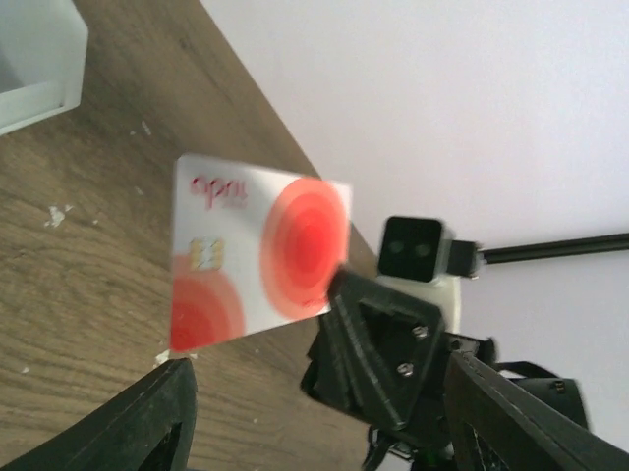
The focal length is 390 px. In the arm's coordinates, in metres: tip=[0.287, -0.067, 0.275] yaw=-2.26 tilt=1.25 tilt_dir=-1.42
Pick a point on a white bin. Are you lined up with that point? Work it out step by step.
White bin: pixel (42, 31)
Going straight down, the gripper lands: left of the image
Offset right in the image ~ 0.001 m
Offset up in the image ~ 0.226 m
Image right, in the arm's axes = (cos(yaw), sin(yaw)) = (cos(-2.26), sin(-2.26)) = (-0.636, -0.772)
Image up, in the arm's axes = (-sin(yaw), cos(yaw)) = (0.772, -0.636)
Move = offset right * image right + offset up * image up = 0.001 * (-0.636, -0.772) + 0.226 * (0.772, -0.636) = (0.174, -0.145) m
New position = tip + move = (0.287, -0.067) + (0.174, -0.145) = (0.461, -0.212) m
Distance to move = sqrt(0.174**2 + (-0.145)**2) = 0.226 m
Lined up (within 0.02 m)? 0.226 >= 0.02, so no
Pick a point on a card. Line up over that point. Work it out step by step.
Card: pixel (260, 235)
Going straight down, the gripper lands: left of the image
Offset right in the image ~ 0.006 m
Offset up in the image ~ 0.044 m
Image right, in the arm's axes = (cos(yaw), sin(yaw)) = (cos(-2.26), sin(-2.26)) = (-0.636, -0.772)
Image up, in the arm's axes = (-sin(yaw), cos(yaw)) = (0.772, -0.636)
Move = offset right * image right + offset up * image up = 0.006 * (-0.636, -0.772) + 0.044 * (0.772, -0.636) = (0.030, -0.033) m
New position = tip + move = (0.287, -0.067) + (0.030, -0.033) = (0.317, -0.100) m
Distance to move = sqrt(0.030**2 + (-0.033)**2) = 0.045 m
Lined up already (within 0.02 m)? 0.045 >= 0.02, so no
